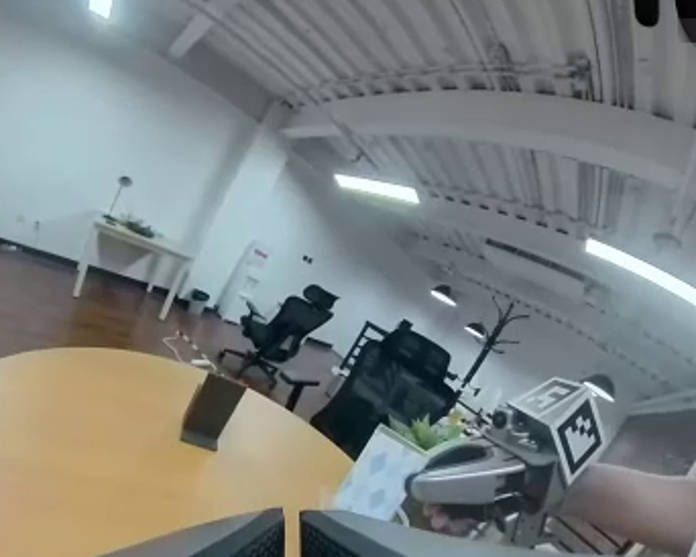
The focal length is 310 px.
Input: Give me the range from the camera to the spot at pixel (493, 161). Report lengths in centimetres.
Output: Around 307.7 centimetres.
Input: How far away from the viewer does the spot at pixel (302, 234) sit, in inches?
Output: Depth: 197.0 inches.
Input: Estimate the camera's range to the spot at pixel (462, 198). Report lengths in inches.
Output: I'd say 162.4 inches.
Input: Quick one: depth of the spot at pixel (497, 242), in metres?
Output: 4.256 metres from the camera.
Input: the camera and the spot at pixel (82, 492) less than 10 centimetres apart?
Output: No.
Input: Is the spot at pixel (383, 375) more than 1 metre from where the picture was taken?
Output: Yes.
